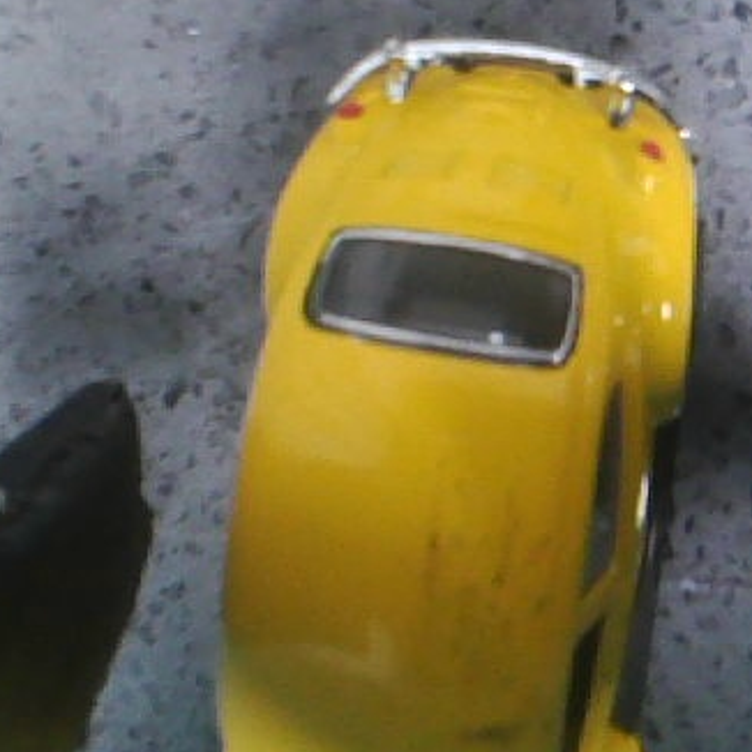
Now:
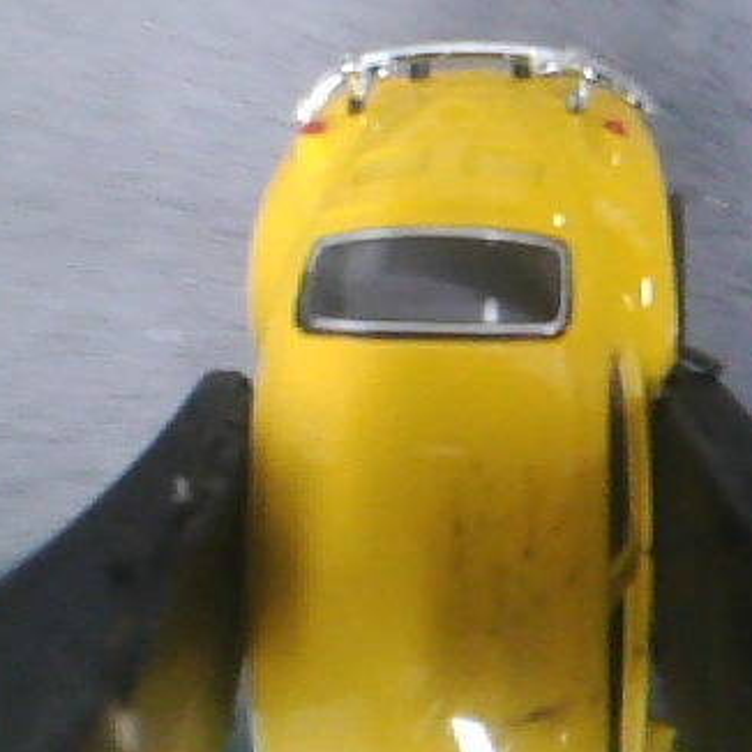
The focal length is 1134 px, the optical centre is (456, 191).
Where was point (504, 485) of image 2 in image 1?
moved
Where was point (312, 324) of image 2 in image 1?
moved
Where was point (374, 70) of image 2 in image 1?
moved
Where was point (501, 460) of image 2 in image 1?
moved
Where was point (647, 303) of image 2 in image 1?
moved
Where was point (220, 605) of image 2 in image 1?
on the gripper
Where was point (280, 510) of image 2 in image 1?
moved
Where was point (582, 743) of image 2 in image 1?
moved
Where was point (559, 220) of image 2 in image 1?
moved
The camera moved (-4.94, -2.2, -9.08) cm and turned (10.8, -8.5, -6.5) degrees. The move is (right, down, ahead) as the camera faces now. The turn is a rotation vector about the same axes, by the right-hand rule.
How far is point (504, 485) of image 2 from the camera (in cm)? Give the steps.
In image 1: it moved, so can't triangulate
Estimated depth ~ 10.5 cm
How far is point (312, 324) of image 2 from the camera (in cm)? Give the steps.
In image 1: it moved, so can't triangulate
Estimated depth ~ 11.3 cm
